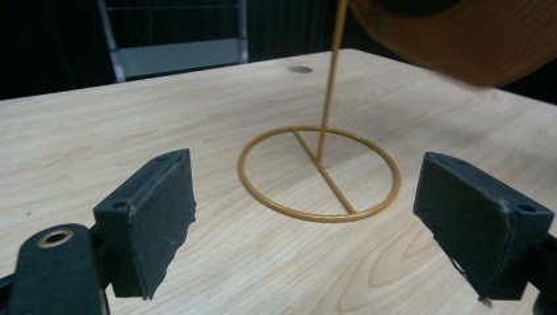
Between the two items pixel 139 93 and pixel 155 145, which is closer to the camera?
pixel 155 145

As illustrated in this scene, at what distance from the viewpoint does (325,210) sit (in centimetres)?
23.7

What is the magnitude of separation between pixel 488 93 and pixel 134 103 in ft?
1.930

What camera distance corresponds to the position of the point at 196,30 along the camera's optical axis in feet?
6.447

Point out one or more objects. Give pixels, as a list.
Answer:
- thin upright rod [331,72]
- hat [473,46]

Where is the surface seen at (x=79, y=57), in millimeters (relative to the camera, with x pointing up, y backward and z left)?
(575, -1610, 1134)

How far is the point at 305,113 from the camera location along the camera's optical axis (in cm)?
40.3

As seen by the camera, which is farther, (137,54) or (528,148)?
(137,54)

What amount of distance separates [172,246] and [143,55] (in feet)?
5.795

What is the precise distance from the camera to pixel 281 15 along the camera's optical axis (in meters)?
2.424

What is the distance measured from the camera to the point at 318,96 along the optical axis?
45.9 cm

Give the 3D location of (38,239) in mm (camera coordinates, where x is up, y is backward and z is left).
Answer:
(-18, -61, 52)

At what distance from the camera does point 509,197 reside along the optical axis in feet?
0.220

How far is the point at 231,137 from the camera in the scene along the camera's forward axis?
33.8 centimetres

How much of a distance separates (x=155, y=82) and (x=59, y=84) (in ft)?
4.801

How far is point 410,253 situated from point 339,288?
0.062 metres

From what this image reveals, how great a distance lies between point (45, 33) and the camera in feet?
4.613

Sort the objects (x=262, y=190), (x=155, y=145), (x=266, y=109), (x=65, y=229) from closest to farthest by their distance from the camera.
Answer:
(x=65, y=229) → (x=262, y=190) → (x=155, y=145) → (x=266, y=109)
